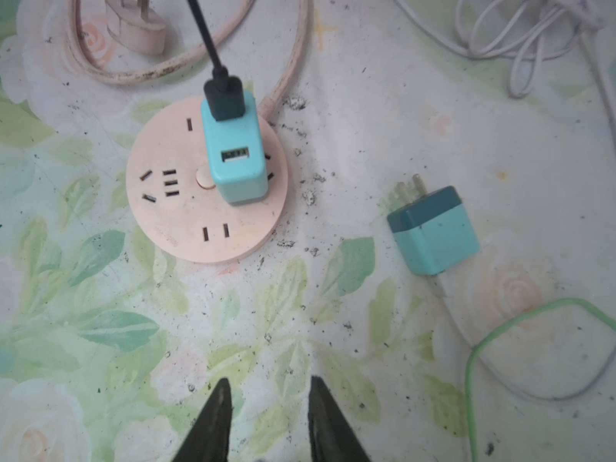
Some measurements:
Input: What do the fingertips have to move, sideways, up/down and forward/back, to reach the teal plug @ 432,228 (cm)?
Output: 11 centimeters right, 2 centimeters up and 9 centimeters forward
